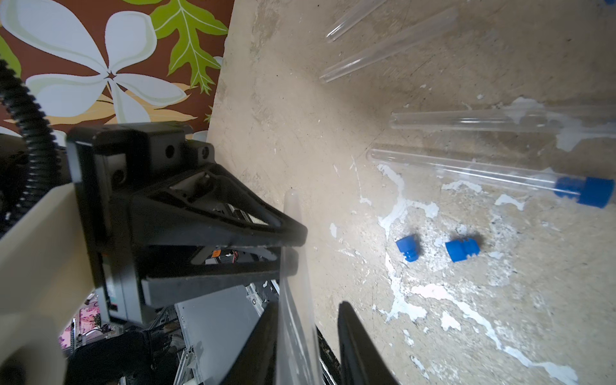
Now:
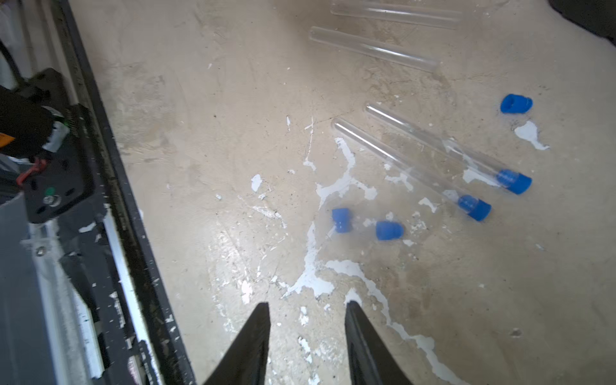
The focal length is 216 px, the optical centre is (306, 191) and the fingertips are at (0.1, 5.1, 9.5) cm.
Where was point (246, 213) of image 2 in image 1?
[335, 256]
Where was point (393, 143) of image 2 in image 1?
[438, 144]
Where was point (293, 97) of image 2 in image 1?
[331, 145]
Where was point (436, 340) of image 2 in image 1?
[578, 370]
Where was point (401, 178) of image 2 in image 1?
[462, 181]
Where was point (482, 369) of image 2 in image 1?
out of view
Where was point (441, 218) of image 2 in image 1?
[537, 215]
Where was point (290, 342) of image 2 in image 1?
[405, 359]
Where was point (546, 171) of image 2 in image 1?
out of view
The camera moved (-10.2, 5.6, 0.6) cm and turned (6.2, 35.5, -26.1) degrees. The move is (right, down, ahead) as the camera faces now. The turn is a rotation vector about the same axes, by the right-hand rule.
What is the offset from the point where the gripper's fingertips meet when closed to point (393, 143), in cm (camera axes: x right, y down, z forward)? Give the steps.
Match in image 1: (438, 144)
Lens distortion: small
Without the rotation = (438, 144) rotated by (-6.2, -35.5, 26.1) degrees = (295, 198)
Shift in x = 295 - 393 = -98 px
Pixels from centre = 295 - 306 = -11 px
Depth = (focal length * move right - pixels from centre * move ahead) / shift = (216 * (-10.2) - (-11) * 0.6) / (-98) = (-2203.2 - (-6.6)) / (-98) = -2196.6 / (-98) = 22.4 cm
Right of the camera: about 8.9 cm
Down from the camera: about -4.6 cm
From the fingertips = (right, down, depth) - fingertips = (8.9, -4.6, 22.4) - (0.1, 5.1, 9.5) = (8.8, -9.7, 12.9) cm
Between the fingers? no
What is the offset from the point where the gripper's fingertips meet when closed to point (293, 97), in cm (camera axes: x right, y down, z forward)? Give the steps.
Match in image 1: (331, 145)
Lens distortion: small
Without the rotation = (331, 145) rotated by (-6.2, -35.5, 26.1) degrees = (208, 150)
Shift in x = 208 - 293 = -85 px
Pixels from centre = 208 - 306 = -98 px
Depth = (focal length * move right - pixels from centre * move ahead) / shift = (216 * (-10.2) - (-98) * 0.6) / (-85) = (-2203.2 - (-58.8)) / (-85) = -2144.4 / (-85) = 25.2 cm
Right of the camera: about -1.6 cm
Down from the camera: about -10.3 cm
From the fingertips = (right, down, depth) - fingertips = (-1.6, -10.3, 25.2) - (0.1, 5.1, 9.5) = (-1.7, -15.4, 15.7) cm
Between the fingers? no
